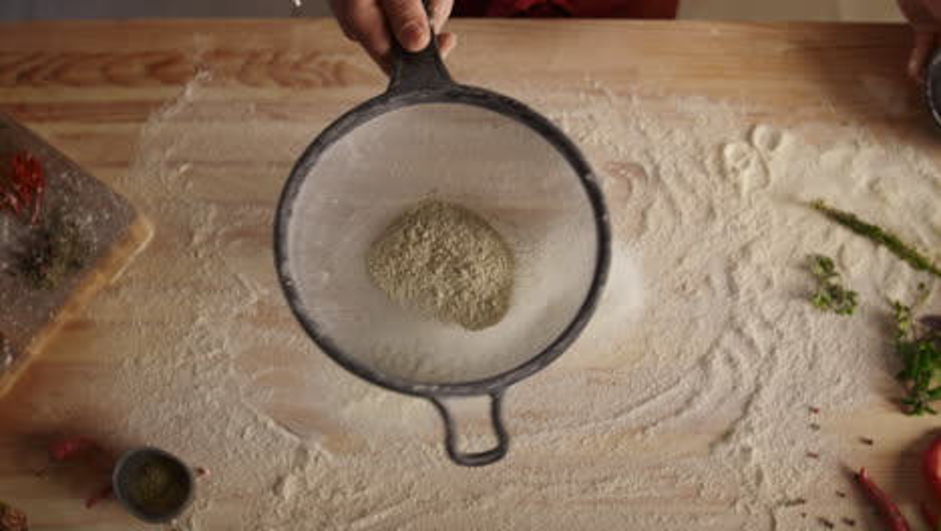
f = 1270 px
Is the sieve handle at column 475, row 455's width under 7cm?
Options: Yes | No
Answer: Yes
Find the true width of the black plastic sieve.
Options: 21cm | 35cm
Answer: 21cm
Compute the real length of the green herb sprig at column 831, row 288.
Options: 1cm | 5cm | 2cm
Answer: 5cm
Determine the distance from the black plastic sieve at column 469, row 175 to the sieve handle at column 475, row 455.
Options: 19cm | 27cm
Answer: 19cm
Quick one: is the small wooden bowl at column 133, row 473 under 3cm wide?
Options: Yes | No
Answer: No
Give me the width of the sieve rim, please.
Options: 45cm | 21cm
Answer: 21cm
